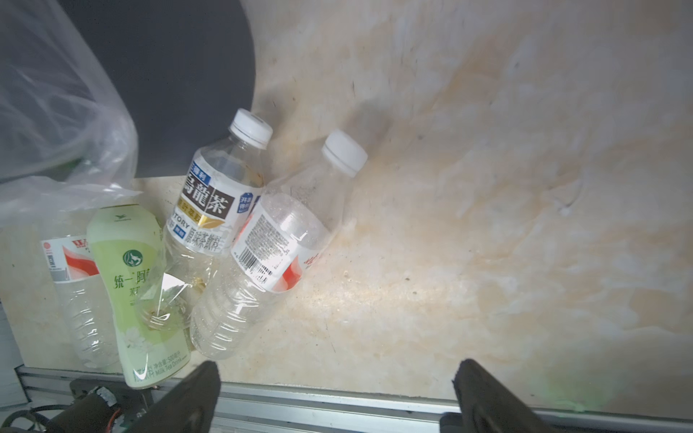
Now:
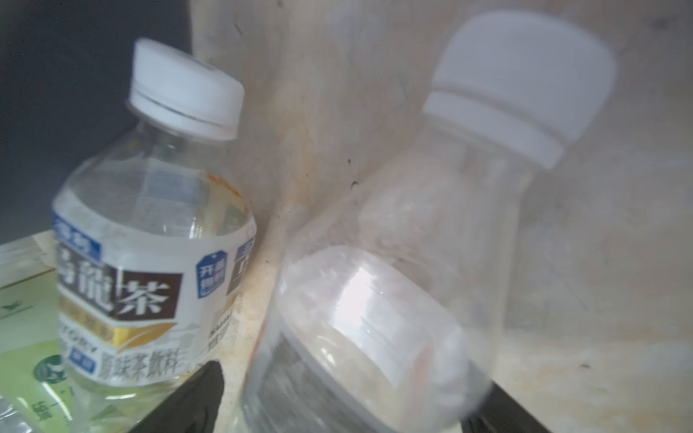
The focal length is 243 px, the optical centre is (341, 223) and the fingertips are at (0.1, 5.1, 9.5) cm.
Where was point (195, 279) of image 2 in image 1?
[238, 202]
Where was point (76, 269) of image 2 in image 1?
[194, 187]
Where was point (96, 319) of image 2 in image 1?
[194, 210]
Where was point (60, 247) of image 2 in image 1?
[191, 177]
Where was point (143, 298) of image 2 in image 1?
[217, 204]
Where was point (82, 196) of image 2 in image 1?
[206, 159]
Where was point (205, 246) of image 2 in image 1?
[246, 189]
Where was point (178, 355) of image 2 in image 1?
[219, 241]
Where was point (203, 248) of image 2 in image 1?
[245, 189]
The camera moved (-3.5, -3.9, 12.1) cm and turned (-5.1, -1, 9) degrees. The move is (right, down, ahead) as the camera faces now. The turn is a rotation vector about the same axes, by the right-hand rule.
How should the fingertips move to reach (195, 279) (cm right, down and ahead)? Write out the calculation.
Match in image 1: (238, 202)
Lens distortion: small, but non-square pixels can throw off triangulation
Depth by eye ≈ 8.8 cm
Right of the camera = (x − centre x) × depth / focal length = (195 − 341) × 8.8 / 243 = -5.3 cm
Down from the camera = (y − centre y) × depth / focal length = (279 − 223) × 8.8 / 243 = 2.0 cm
From the fingertips = (right, down, depth) − fingertips = (-5.3, 2.0, 8.8) − (0.1, 5.1, 9.5) = (-5.4, -3.1, -0.7) cm
Between the fingers? no
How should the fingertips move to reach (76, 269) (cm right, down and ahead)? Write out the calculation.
Match in image 1: (194, 187)
Lens distortion: small
Without the rotation = (194, 187) rotated by (5.1, 1, -9) degrees = (192, 189)
Shift in x = 192 − 76 = 116 px
Pixels from centre = 192 − 341 = -149 px
Depth = (focal length × move right − pixels from centre × move ahead) / shift = (243 × (-3.5) − (-149) × 12.1) / 116 = (-850.5 − (-1802.9)) / 116 = 952.4 / 116 = 8.2 cm
Right of the camera ≈ -9.0 cm
Down from the camera ≈ 1.4 cm
From the fingertips = (right, down, depth) − fingertips = (-9.0, 1.4, 8.2) − (0.1, 5.1, 9.5) = (-9.1, -3.7, -1.3) cm
Between the fingers? no
